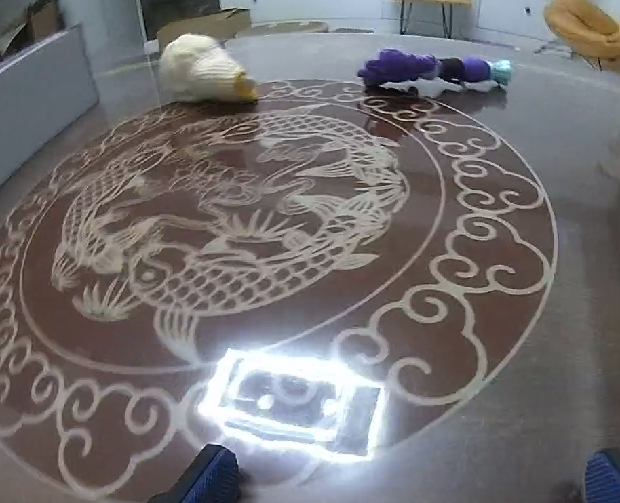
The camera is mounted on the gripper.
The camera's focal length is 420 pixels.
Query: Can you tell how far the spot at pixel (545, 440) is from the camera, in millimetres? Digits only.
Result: 105
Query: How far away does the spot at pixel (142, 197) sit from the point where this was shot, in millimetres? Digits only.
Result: 240
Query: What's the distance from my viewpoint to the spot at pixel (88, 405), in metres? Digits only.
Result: 0.140
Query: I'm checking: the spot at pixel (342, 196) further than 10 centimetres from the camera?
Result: Yep
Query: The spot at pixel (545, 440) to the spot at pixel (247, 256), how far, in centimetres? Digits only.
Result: 14.0
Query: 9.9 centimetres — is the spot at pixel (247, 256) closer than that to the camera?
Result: Nope
